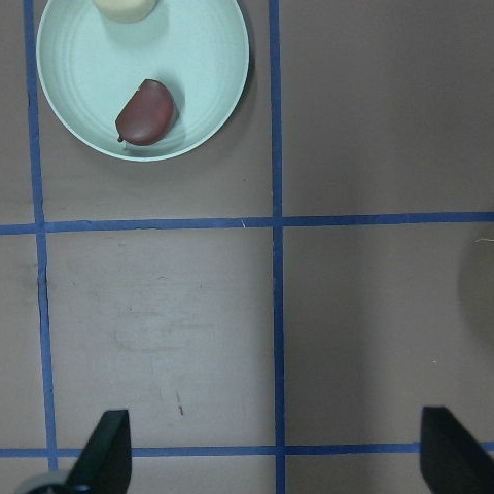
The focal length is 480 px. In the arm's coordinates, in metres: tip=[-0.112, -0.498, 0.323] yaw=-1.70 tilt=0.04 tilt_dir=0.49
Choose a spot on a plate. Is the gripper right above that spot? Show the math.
Plate: pixel (94, 59)
Going straight down, the gripper lands at: (256, 282)
Offset right in the image ~ -0.157 m
Offset up in the image ~ 0.223 m
Image right, in the arm's axes = (cos(yaw), sin(yaw)) = (cos(-1.70), sin(-1.70)) = (-0.129, -0.992)
Image up, in the arm's axes = (-sin(yaw), cos(yaw)) = (0.992, -0.129)
Move = offset right * image right + offset up * image up = -0.157 * (-0.129, -0.992) + 0.223 * (0.992, -0.129) = (0.241, 0.127) m
Target = tip + move = (-0.112, -0.498) + (0.241, 0.127) = (0.129, -0.371) m
Length of the move = sqrt(0.241**2 + 0.127**2) = 0.272 m
Lined up (within 0.02 m)? 0.272 >= 0.02, so no
